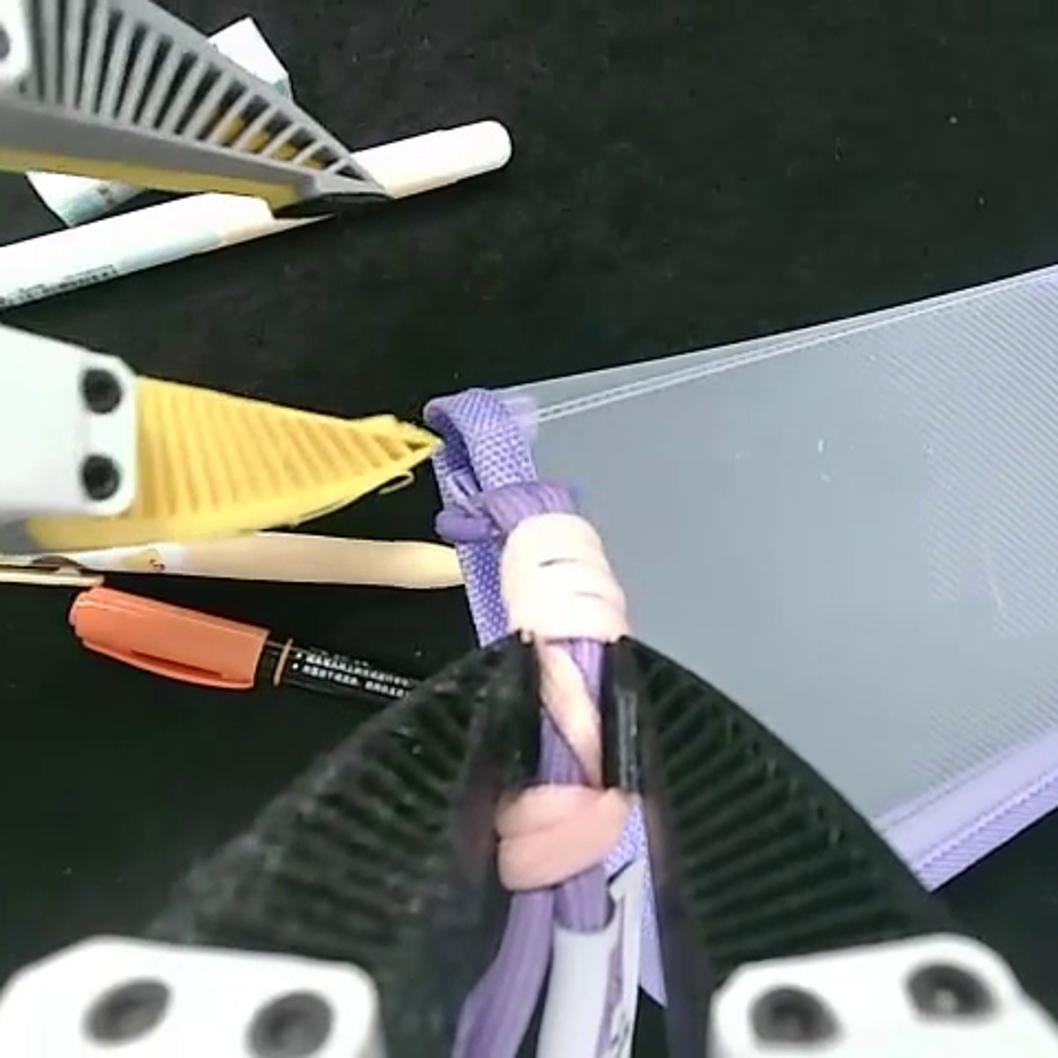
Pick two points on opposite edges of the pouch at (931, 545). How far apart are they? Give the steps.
True span ≈ 14.5 cm
Endpoints: (875, 315), (1004, 841)
Span in pixels = √((1004 − 875)² + (841 − 315)²) = 542 px
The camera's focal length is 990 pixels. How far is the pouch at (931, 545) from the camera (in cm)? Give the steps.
Distance from the camera = focal length × true span ÷ span in pixels = 990 × 14.5 ÷ 542 = 26.5 cm
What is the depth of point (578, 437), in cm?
24.6
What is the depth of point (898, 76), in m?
0.27
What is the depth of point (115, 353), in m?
0.23
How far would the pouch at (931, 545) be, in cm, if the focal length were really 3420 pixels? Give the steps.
Distance from the camera = focal length × true span ÷ span in pixels = 3420 × 14.5 ÷ 542 = 91.5 cm
